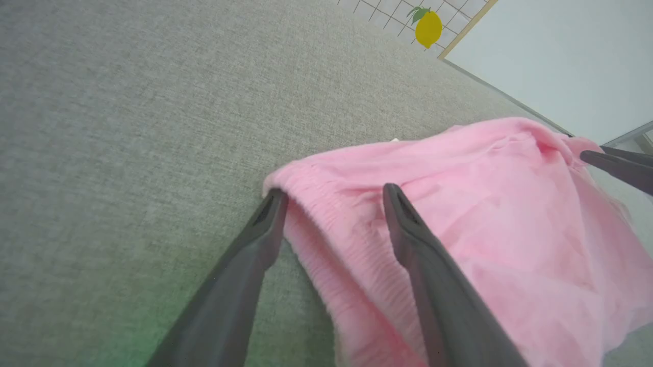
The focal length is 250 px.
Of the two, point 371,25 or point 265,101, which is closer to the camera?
point 265,101

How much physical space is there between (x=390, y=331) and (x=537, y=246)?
129 mm

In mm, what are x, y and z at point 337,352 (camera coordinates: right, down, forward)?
(5, 69, 94)

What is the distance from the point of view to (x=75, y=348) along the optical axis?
68mm

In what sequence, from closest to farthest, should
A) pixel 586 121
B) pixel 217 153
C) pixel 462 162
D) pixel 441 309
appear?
1. pixel 441 309
2. pixel 217 153
3. pixel 462 162
4. pixel 586 121

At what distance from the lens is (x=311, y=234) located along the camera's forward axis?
106mm

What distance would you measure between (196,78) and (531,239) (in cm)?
21.9

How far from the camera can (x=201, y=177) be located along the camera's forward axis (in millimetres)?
104

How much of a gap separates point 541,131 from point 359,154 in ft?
0.608

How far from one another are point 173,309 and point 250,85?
0.109 m

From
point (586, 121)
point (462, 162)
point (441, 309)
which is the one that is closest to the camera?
point (441, 309)

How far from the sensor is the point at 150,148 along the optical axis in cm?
10.1

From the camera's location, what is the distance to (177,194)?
97 millimetres

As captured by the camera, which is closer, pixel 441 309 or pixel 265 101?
pixel 441 309

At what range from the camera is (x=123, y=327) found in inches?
2.95

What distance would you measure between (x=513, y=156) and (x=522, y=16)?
916 millimetres

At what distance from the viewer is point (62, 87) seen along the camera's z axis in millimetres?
97

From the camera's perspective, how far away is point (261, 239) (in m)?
0.079

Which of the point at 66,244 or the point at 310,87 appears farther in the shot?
the point at 310,87

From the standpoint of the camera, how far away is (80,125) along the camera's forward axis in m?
0.094

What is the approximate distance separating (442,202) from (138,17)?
0.629 ft

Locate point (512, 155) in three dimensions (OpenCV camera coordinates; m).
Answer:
(0.149, -0.014, 0.192)

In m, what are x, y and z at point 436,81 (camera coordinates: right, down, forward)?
(0.108, -0.088, 0.236)
